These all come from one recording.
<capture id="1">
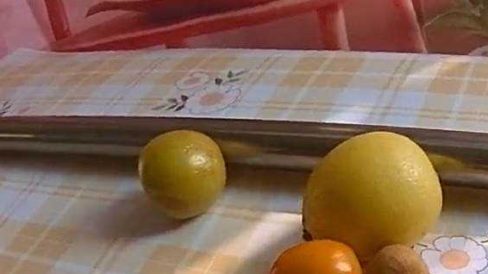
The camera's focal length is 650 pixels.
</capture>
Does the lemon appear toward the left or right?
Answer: Right.
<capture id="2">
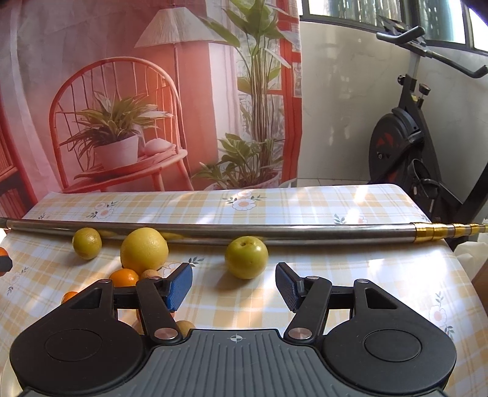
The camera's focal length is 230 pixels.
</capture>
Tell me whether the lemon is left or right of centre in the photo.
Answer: Left.
